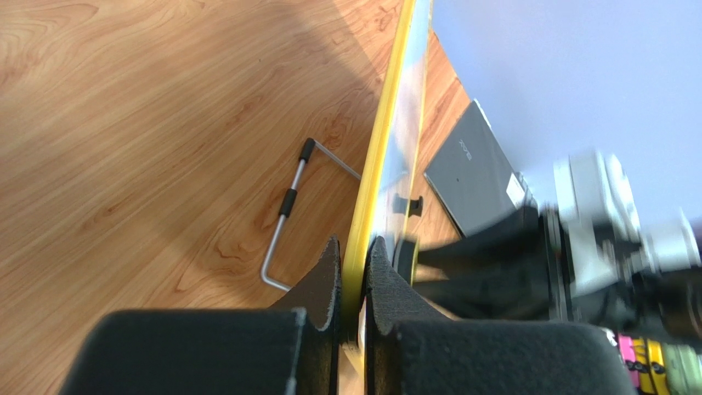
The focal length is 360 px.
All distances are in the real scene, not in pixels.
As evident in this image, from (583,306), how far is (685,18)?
1.806ft

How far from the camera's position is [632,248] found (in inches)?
6.88

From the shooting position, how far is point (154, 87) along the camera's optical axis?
26.4 cm

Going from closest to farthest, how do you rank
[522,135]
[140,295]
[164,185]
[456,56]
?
[140,295], [164,185], [456,56], [522,135]

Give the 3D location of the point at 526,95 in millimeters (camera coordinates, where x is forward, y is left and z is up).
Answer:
(682, -329, 203)

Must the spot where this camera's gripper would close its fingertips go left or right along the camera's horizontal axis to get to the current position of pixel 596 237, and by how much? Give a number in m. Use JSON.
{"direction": "right", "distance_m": 0.123}

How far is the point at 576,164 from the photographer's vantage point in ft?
0.643

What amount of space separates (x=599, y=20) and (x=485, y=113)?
0.778ft

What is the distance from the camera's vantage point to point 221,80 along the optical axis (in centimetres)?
30.8

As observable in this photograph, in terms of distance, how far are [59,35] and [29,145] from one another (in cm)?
7.8

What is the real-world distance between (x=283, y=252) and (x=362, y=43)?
0.319 metres

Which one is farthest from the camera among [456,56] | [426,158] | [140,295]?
[456,56]

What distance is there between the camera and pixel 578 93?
0.643m

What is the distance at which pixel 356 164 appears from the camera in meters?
0.416

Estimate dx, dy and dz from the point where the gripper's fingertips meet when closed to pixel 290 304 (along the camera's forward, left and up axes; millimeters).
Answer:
(-68, 14, -5)

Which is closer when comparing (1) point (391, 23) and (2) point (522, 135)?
(1) point (391, 23)

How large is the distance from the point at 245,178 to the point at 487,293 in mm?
211

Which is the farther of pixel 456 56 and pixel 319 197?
pixel 456 56

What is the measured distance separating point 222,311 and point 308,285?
61mm

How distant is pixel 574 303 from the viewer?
23.6 cm

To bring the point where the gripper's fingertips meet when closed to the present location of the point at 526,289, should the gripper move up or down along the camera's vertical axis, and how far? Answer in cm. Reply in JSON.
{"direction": "down", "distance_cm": 3.5}

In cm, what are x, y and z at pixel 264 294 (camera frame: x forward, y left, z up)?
(29.2, 7.6, -7.7)

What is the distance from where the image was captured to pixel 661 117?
614 millimetres

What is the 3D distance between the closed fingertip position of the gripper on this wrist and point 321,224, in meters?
0.208

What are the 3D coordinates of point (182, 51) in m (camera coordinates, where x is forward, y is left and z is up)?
(0.287, 0.141, 0.122)

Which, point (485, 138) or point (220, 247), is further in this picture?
point (485, 138)

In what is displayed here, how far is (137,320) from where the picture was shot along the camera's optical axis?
0.111 feet
